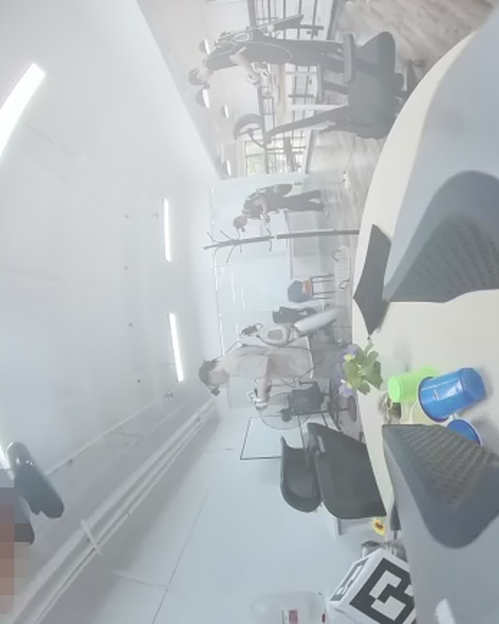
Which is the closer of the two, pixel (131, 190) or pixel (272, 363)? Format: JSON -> {"result": "pixel (272, 363)"}
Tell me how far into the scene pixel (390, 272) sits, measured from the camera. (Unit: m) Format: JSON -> {"result_m": 0.08}
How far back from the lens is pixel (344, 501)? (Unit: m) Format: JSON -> {"result_m": 0.45}
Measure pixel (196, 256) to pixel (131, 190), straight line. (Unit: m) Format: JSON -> {"result_m": 1.98}
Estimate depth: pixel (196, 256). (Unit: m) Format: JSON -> {"result_m": 5.01}
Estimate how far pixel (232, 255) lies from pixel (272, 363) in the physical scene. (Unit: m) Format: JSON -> {"result_m": 3.78}
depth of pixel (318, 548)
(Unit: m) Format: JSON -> {"result_m": 1.08}
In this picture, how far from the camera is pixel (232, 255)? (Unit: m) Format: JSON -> {"result_m": 4.88}
